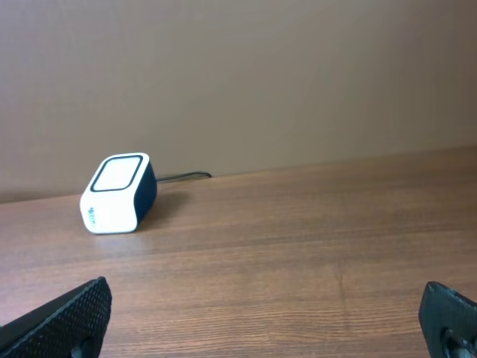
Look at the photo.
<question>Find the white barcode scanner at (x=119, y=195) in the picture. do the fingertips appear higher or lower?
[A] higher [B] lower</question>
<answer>B</answer>
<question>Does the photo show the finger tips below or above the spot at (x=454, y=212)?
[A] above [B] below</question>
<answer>B</answer>
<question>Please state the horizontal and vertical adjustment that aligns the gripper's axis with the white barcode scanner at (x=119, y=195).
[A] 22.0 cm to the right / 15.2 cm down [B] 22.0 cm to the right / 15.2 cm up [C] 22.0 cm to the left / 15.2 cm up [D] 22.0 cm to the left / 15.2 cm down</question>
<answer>D</answer>
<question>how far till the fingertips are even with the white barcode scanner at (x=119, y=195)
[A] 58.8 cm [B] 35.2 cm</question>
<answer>B</answer>
